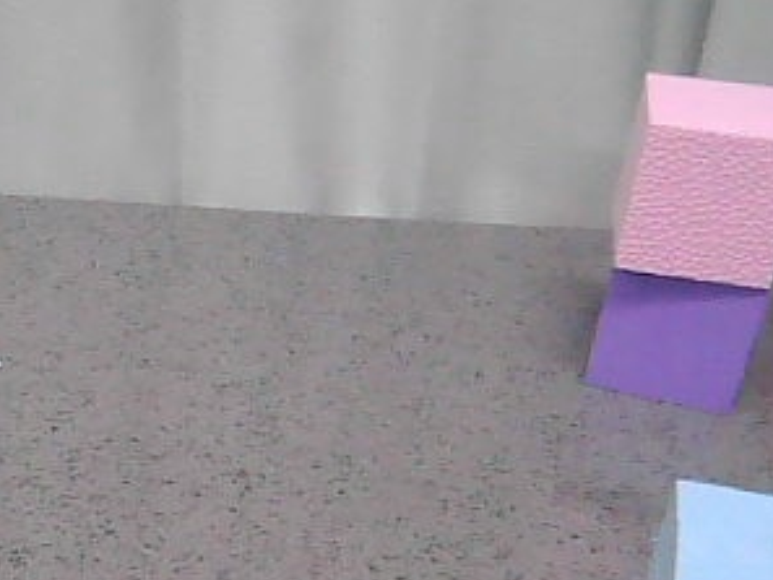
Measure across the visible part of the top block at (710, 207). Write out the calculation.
Real span ≈ 7.9 cm
Opposite edges: (700, 280), (728, 84)
Apparent span = √((728 - 700)² + (280 - 84)²) = 198 px
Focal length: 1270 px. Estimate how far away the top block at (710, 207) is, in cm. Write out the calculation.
Distance from the camera = focal length × real span / apparent span = 1270 × 7.9 / 198 = 50.7 cm
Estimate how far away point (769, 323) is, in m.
0.61
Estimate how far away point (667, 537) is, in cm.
39.1
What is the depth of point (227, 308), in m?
0.60
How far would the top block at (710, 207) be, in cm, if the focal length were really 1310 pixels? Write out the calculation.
Distance from the camera = focal length × real span / apparent span = 1310 × 7.9 / 198 = 52.3 cm
